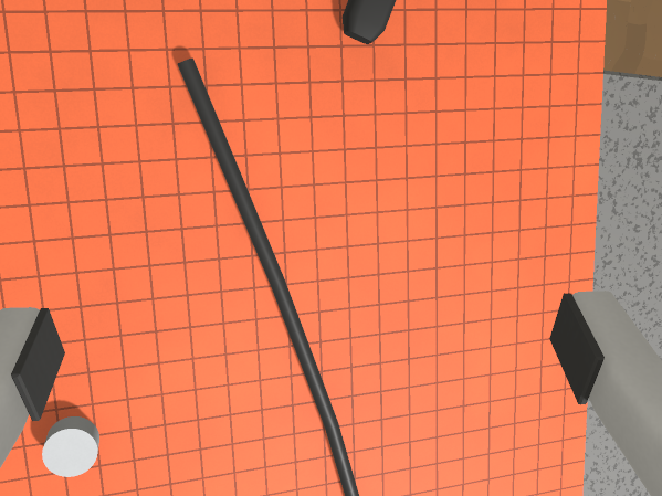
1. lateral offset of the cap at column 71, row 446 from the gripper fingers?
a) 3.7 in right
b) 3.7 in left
b
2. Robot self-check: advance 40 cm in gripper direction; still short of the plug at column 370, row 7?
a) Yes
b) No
b
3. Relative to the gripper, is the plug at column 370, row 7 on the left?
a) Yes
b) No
b
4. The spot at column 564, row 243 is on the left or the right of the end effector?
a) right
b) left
a
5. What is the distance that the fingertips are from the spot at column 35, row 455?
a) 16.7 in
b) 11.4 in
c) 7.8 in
c
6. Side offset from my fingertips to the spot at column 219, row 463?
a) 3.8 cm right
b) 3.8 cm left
b
